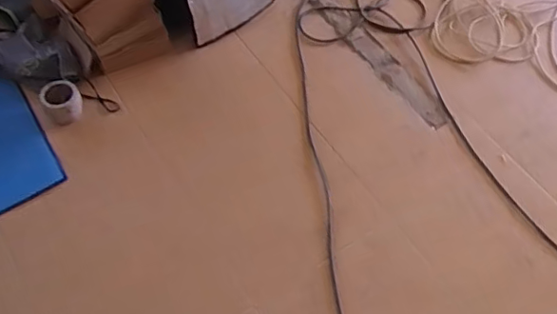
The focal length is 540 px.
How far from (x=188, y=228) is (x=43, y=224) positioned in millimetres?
395

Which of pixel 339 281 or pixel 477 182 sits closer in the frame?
pixel 339 281

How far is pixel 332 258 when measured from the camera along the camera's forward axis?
1.567 m

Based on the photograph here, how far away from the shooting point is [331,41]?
2.006 m

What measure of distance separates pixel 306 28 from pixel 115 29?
0.731 m

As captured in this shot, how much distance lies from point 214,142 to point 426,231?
74.2 cm

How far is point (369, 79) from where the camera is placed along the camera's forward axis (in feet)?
6.354

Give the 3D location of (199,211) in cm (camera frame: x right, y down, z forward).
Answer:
(-23.6, 16.2, 159.6)

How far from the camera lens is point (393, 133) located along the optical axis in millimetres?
1871

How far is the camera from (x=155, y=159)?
1.667 metres

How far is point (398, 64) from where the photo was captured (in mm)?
1959

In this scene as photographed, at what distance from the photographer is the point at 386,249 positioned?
159.2 cm

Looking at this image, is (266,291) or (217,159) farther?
(217,159)

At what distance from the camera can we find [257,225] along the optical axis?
1593 millimetres

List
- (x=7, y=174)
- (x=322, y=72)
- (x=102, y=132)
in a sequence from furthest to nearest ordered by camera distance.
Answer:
(x=322, y=72) → (x=102, y=132) → (x=7, y=174)

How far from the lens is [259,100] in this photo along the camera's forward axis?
1819 mm

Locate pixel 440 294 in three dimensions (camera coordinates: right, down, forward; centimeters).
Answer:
(45.6, 38.6, 151.2)

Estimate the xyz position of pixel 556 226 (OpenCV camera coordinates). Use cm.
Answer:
(86.7, 21.8, 167.6)

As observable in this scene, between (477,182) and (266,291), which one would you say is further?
(477,182)

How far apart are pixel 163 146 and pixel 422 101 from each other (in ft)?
2.970

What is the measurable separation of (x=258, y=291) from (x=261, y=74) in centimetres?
75.0

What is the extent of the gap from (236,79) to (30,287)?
905 millimetres

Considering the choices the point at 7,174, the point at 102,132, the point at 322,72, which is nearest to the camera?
the point at 7,174
